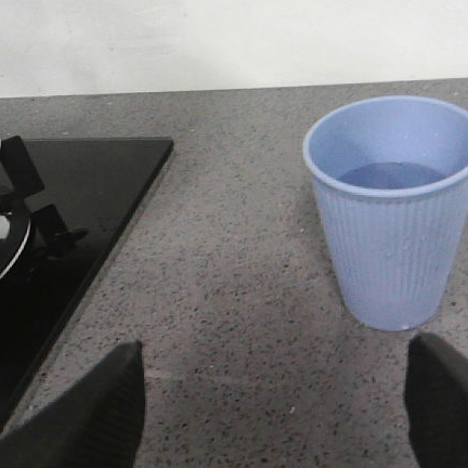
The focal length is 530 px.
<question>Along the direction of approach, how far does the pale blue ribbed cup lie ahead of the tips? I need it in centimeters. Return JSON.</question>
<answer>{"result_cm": 11.1}</answer>
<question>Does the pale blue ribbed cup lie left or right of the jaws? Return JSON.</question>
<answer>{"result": "right"}</answer>
